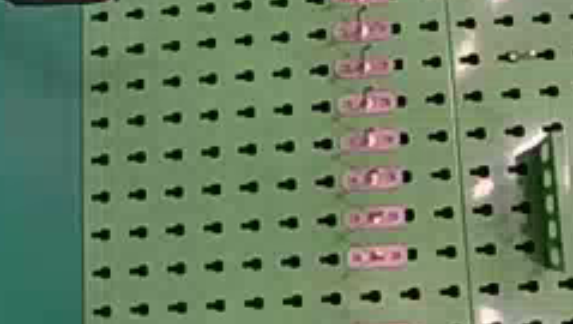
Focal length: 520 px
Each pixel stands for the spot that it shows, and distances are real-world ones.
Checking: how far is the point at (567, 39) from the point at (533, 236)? 26.4 cm
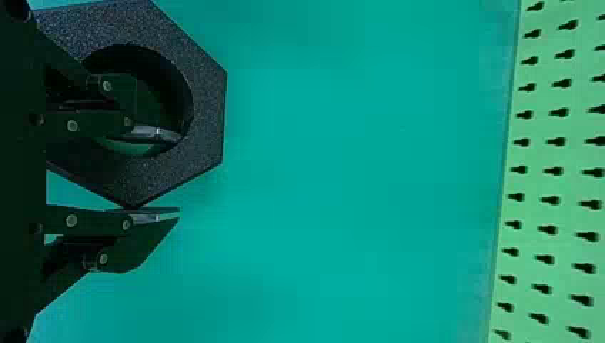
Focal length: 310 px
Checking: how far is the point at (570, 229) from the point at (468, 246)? 15.2 cm
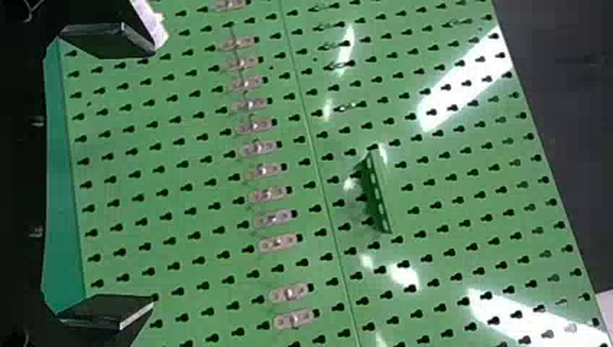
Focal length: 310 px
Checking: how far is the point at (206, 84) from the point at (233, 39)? 12.0 cm
